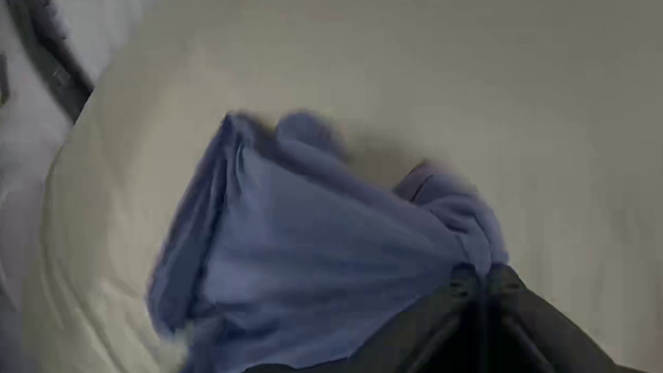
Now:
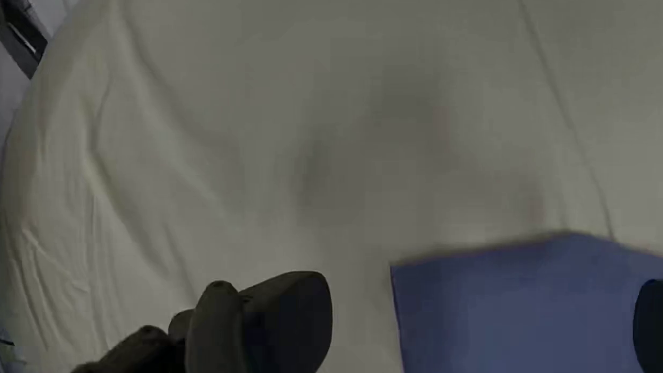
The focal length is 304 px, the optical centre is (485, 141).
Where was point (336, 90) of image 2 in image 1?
[487, 164]
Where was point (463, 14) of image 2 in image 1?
[547, 103]
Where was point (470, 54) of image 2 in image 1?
[559, 134]
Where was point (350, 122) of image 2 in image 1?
[503, 185]
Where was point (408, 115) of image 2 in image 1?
[536, 178]
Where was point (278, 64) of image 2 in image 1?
[436, 144]
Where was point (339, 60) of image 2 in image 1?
[482, 142]
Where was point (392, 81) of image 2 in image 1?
[521, 156]
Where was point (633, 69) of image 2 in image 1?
[651, 132]
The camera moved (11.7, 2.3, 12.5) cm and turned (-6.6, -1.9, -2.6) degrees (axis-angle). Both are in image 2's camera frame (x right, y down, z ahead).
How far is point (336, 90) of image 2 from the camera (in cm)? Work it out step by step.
Same point in image 1: (487, 164)
Lens distortion: too large to triangulate
Estimated depth: about 19.3 cm
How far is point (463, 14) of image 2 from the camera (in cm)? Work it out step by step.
Same point in image 1: (547, 103)
Lens distortion: too large to triangulate
Estimated depth: about 25.4 cm
